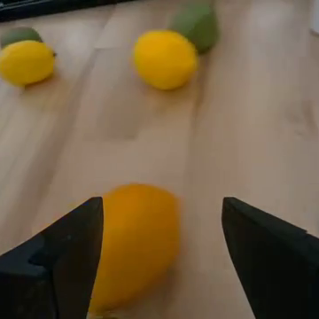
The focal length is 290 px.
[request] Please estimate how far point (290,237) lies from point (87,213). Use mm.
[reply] 57
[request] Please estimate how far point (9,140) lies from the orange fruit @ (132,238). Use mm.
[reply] 207
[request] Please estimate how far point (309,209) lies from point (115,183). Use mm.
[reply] 135
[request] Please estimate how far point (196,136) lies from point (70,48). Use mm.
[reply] 236
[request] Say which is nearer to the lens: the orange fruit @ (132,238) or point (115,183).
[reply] orange fruit @ (132,238)
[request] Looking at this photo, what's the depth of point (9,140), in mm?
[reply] 283
